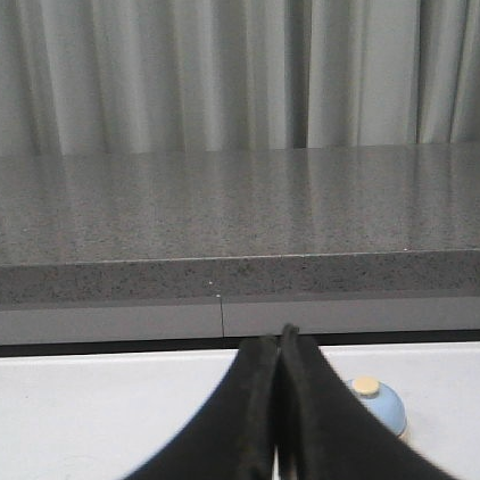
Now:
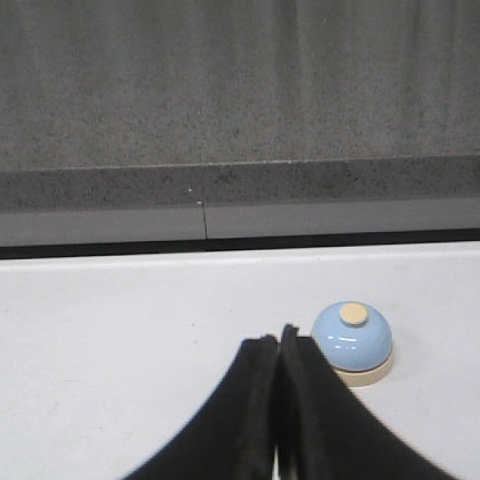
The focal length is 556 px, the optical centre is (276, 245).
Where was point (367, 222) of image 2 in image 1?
[377, 319]
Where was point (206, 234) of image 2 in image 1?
[223, 332]
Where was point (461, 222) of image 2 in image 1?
[467, 320]
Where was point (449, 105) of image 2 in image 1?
[447, 217]
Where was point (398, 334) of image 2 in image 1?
[412, 417]
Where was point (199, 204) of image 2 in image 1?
[218, 297]
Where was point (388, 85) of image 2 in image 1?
[391, 205]
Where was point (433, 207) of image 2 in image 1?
[439, 304]
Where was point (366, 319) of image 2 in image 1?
[378, 390]
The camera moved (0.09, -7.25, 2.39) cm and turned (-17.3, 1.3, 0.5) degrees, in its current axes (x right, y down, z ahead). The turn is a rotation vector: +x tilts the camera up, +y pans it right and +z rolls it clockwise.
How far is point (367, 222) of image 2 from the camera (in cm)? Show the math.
In image 1: (377, 319)
Lens distortion: small
With the camera's turn undone = (377, 319) rotated by (17.3, -1.3, -0.5) degrees = (364, 149)
Shift in y = 149 − 222 = -73 px
Pixels from centre = 149 − 245 = -96 px
Depth = (focal length × move down − pixels from centre × move ahead) / shift = (556 × (-7.25) − (-96) × 2.39) / (-73) = (-4031 − (-229.44)) / (-73) = -3801.56 / (-73) = 52.1 cm
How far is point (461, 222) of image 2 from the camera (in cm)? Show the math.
In image 1: (467, 320)
Lens distortion: small
With the camera's turn undone = (467, 320) rotated by (17.3, -1.3, -0.5) degrees = (454, 149)
Shift in y = 149 − 222 = -73 px
Pixels from centre = 149 − 245 = -96 px
Depth = (focal length × move down − pixels from centre × move ahead) / shift = (556 × (-7.25) − (-96) × 2.39) / (-73) = (-4031 − (-229.44)) / (-73) = -3801.56 / (-73) = 52.1 cm
